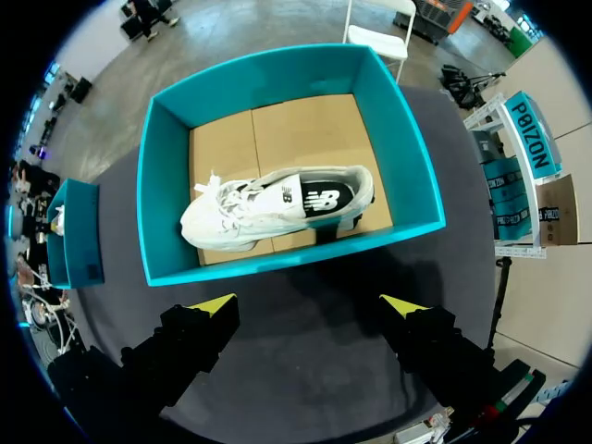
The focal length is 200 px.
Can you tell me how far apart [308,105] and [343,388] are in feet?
1.937

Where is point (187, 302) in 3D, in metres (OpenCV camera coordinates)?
(-0.243, 0.151, 0.314)

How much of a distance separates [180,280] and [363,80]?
1.335ft

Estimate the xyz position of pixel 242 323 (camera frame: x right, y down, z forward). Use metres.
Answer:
(-0.122, 0.176, 0.314)

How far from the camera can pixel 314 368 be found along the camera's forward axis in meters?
0.311

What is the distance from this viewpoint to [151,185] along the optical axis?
0.206 m

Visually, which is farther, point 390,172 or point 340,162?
point 340,162

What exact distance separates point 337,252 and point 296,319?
0.654 feet

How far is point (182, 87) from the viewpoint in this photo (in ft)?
0.655

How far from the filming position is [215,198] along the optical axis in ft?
0.719

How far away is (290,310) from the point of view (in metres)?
0.317

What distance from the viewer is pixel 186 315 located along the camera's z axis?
0.067 m

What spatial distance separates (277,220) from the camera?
0.671 feet

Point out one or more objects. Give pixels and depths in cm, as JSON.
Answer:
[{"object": "shoe", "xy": [268, 208], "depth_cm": 22.0}]

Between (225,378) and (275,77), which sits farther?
(225,378)

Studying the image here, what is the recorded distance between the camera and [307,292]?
0.319 metres

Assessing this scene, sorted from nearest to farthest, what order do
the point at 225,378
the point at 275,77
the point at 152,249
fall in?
the point at 152,249
the point at 275,77
the point at 225,378

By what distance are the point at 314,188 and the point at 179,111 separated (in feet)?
0.955
